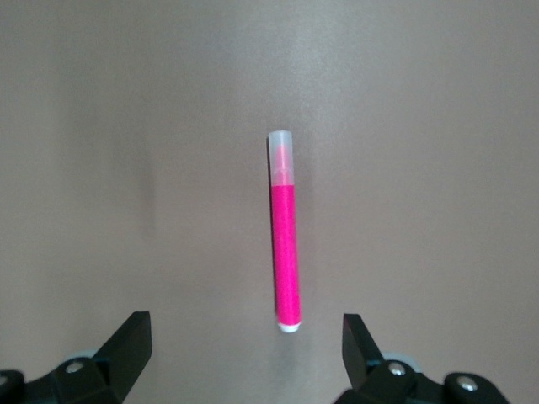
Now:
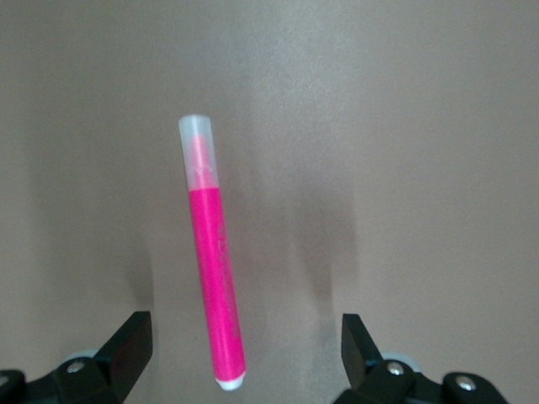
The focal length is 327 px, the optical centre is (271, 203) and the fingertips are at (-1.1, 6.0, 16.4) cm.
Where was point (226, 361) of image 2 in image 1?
[290, 311]
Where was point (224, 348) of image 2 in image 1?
[289, 302]
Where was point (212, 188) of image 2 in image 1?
[290, 185]
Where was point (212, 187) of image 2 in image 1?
[290, 184]
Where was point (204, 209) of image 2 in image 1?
[284, 200]
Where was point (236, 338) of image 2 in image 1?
[297, 297]
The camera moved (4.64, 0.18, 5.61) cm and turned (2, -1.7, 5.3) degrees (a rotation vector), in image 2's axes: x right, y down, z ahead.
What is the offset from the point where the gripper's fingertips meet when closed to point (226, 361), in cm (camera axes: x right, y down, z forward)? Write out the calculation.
Match in image 1: (290, 311)
Lens distortion: small
With the camera's turn undone = (290, 311) rotated by (-2, 1.7, -5.3) degrees = (311, 321)
Parallax in x = 311 − 226 = 85 px
Pixels from centre = 311 − 271 = 40 px
Depth = (focal length × move right − pixels from centre × move ahead) / parallax = (327 × 4.64 − 40 × 5.61) / 85 = (1517.28 − 224.4) / 85 = 1292.88 / 85 = 15.2 cm
Right of the camera = (x − centre x) × depth / focal length = (226 − 271) × 15.2 / 327 = -2.1 cm
Down from the camera = (y − centre y) × depth / focal length = (361 − 203) × 15.2 / 327 = 7.3 cm
Offset = (right, down, depth) − fingertips = (-2.1, 7.3, 15.2) − (-1.1, 6.0, 16.4) = (-1.0, 1.3, -1.2) cm
Is that point where the fingertips would close? maybe
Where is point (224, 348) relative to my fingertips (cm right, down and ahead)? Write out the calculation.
Match in image 1: (289, 302)
Lens distortion: small
With the camera's turn undone = (289, 302) rotated by (-2, 1.7, -5.3) degrees = (309, 312)
Parallax in x = 309 − 224 = 85 px
Pixels from centre = 309 − 271 = 38 px
Depth = (focal length × move right − pixels from centre × move ahead) / parallax = (327 × 4.64 − 38 × 5.61) / 85 = (1517.28 − 213.18) / 85 = 1304.1 / 85 = 15.3 cm
Right of the camera = (x − centre x) × depth / focal length = (224 − 271) × 15.3 / 327 = -2.2 cm
Down from the camera = (y − centre y) × depth / focal length = (348 − 203) × 15.3 / 327 = 6.8 cm
Offset = (right, down, depth) − fingertips = (-2.2, 6.8, 15.3) − (-1.1, 6.0, 16.4) = (-1.1, 0.8, -1.1) cm
Is that point where the fingertips would close? yes
